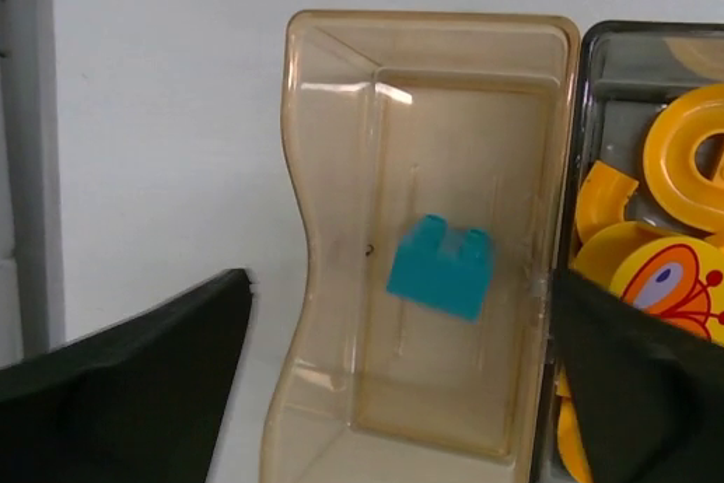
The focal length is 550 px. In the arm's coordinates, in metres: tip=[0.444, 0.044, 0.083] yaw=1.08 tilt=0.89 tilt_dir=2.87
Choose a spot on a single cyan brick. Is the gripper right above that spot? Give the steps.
Single cyan brick: at (440, 266)
Spot straight below the gripper: (433, 264)
Gap right in the image ≈ 0.003 m
Gap up in the image ≈ -0.001 m
Image right, in the arm's axes = (cos(yaw), sin(yaw)) = (cos(1.08), sin(1.08)) = (0.471, 0.882)
Image up, in the arm's axes = (-sin(yaw), cos(yaw)) = (-0.882, 0.471)
Move = gap right · image right + gap up · image up = 0.003 · (0.471, 0.882) + (-0.001) · (-0.882, 0.471) = (0.002, 0.002) m
Goal = tip + move = (0.444, 0.044) + (0.002, 0.002) = (0.446, 0.046) m
Distance to move = √(0.002² + 0.002²) = 0.003 m
Lined up (within 0.02 m)? 0.003 < 0.02, so yes
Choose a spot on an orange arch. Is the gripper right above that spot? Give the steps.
Orange arch: at (689, 149)
Spot straight below the gripper: (433, 264)
Gap right in the image ≈ 0.084 m
Gap up in the image ≈ 0.038 m
Image right, in the arm's axes = (cos(yaw), sin(yaw)) = (cos(1.08), sin(1.08)) = (0.471, 0.882)
Image up, in the arm's axes = (-sin(yaw), cos(yaw)) = (-0.882, 0.471)
Move = gap right · image right + gap up · image up = 0.084 · (0.471, 0.882) + 0.038 · (-0.882, 0.471) = (0.006, 0.092) m
Goal = tip + move = (0.444, 0.044) + (0.006, 0.092) = (0.450, 0.136) m
Distance to move = √(0.006² + 0.092²) = 0.092 m
Lined up (within 0.02 m)? 0.092 ≥ 0.02, so no
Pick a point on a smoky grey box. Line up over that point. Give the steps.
Smoky grey box: at (695, 34)
Spot straight below the gripper: (433, 264)
Gap right in the image ≈ 0.075 m
Gap up in the image ≈ 0.059 m
Image right, in the arm's axes = (cos(yaw), sin(yaw)) = (cos(1.08), sin(1.08)) = (0.471, 0.882)
Image up, in the arm's axes = (-sin(yaw), cos(yaw)) = (-0.882, 0.471)
Move = gap right · image right + gap up · image up = 0.075 · (0.471, 0.882) + 0.059 · (-0.882, 0.471) = (-0.017, 0.094) m
Goal = tip + move = (0.444, 0.044) + (-0.017, 0.094) = (0.427, 0.138) m
Distance to move = √((-0.017)² + 0.094²) = 0.096 m
Lined up before moving (within 0.02 m)? 0.096 ≥ 0.02, so no
